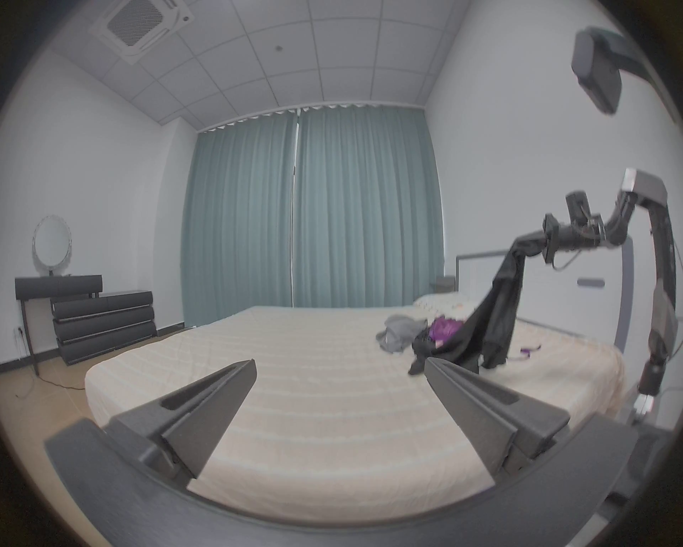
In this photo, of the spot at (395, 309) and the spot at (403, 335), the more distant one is the spot at (395, 309).
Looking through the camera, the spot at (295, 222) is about 1.94 m away.
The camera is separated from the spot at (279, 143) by 1.93 m.
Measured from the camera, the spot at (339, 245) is 1.93 m away.
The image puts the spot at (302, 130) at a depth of 1.92 m.
